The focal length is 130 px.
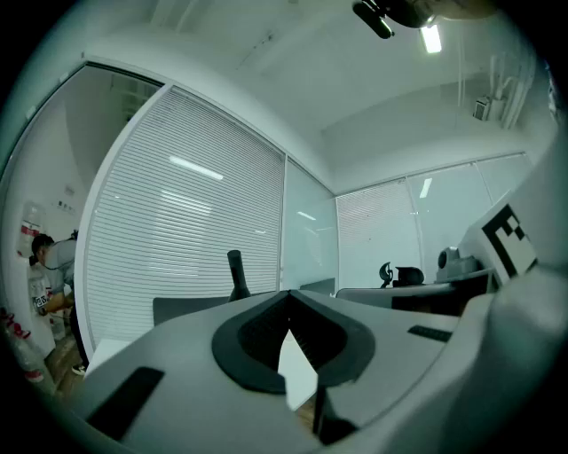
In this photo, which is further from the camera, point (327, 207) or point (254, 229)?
point (327, 207)

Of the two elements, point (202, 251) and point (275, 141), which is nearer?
point (202, 251)

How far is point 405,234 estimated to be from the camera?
1361 millimetres

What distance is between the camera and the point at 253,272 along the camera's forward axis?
0.903 m

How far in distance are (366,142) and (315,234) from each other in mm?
1742

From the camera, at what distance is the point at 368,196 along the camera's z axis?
1739 mm

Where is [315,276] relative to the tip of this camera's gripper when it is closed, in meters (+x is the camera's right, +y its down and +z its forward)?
(0.323, 0.490, 1.282)

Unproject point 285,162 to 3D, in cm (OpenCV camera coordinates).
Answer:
(0.2, -66.0, 130.2)

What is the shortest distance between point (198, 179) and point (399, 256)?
2.178 m

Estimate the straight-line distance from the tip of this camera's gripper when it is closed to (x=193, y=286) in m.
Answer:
0.766

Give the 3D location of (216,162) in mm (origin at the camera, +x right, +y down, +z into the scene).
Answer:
(-470, -436, 804)

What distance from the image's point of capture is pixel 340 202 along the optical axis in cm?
201.8

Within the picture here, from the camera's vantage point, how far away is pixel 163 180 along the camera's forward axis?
1.843ft

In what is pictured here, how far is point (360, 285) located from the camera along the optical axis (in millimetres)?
1599

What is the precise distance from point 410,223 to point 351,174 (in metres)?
1.112

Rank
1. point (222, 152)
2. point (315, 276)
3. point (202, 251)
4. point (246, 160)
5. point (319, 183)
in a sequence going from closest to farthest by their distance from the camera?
1. point (202, 251)
2. point (222, 152)
3. point (246, 160)
4. point (315, 276)
5. point (319, 183)

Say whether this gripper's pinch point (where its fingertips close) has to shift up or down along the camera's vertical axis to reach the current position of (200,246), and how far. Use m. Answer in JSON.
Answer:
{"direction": "down", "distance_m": 0.063}

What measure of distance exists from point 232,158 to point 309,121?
1894 millimetres

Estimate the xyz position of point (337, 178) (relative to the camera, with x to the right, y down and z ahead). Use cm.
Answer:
(85.1, -77.9, 202.1)

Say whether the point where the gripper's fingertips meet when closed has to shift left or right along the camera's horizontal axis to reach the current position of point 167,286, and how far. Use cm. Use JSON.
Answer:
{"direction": "left", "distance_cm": 60.3}

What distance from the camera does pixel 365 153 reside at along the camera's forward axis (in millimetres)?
1755

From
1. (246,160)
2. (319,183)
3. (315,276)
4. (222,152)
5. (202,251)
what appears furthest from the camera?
(319,183)

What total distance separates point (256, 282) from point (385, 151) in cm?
236.8

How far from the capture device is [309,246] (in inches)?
54.82

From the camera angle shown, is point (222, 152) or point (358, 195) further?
point (358, 195)

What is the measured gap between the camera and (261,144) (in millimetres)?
1135

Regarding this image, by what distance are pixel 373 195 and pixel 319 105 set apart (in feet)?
5.357
